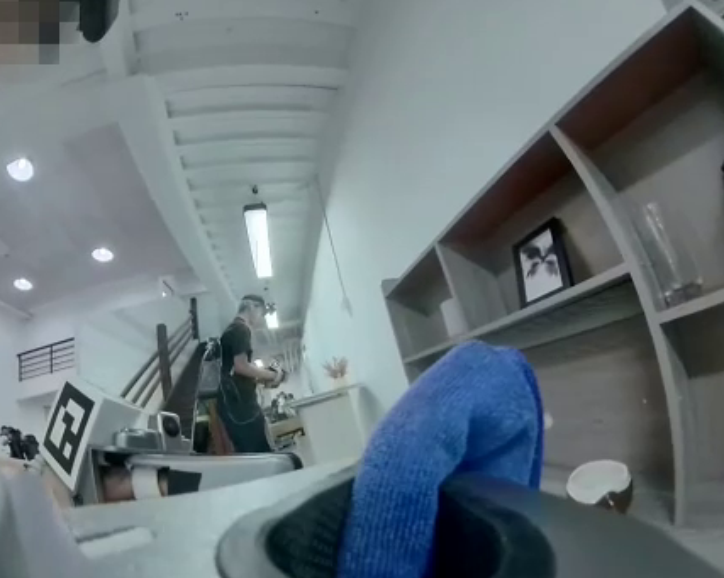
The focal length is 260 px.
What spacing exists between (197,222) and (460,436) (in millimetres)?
2763

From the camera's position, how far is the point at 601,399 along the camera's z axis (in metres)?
0.314

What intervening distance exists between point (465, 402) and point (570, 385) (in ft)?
1.611

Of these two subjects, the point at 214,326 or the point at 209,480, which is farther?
the point at 214,326

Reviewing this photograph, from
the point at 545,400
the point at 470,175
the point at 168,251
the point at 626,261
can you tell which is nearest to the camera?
the point at 626,261

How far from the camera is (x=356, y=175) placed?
4.674 feet

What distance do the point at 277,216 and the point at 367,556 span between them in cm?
295.2

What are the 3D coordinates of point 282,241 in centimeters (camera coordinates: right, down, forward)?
(-96.8, -58.8, 311.9)

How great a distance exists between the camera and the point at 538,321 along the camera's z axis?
428 millimetres

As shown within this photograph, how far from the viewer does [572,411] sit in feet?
1.199

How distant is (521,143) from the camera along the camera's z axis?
0.468 meters

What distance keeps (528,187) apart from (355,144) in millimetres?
1211

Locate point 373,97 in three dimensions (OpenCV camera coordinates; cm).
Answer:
(3.6, -93.0, 112.9)

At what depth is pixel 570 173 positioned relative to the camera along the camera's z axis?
1.173ft

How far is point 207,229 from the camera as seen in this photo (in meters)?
2.556

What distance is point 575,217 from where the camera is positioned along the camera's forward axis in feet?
1.183

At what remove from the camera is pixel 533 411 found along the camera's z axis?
86 millimetres

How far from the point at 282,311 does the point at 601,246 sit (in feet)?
15.619

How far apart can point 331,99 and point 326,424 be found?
2156mm

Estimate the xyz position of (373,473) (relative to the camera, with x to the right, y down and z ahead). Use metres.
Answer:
(0.002, 0.055, 0.064)

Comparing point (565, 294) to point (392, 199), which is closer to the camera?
point (565, 294)

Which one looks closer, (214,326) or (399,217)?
(399,217)

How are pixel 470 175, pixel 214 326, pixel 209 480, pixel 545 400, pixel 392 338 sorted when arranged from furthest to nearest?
1. pixel 214 326
2. pixel 392 338
3. pixel 470 175
4. pixel 545 400
5. pixel 209 480
